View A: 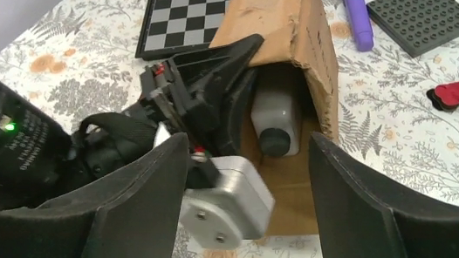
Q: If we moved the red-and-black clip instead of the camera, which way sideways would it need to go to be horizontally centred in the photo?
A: left
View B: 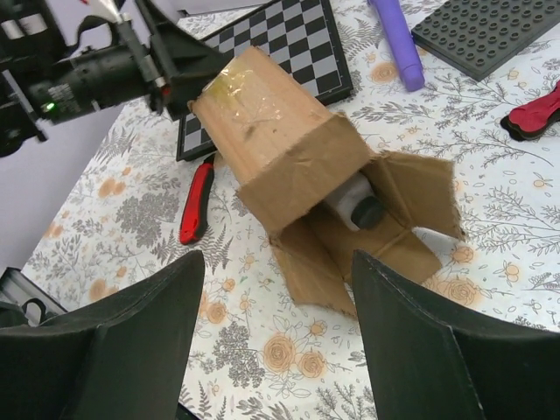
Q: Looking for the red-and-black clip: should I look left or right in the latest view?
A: right
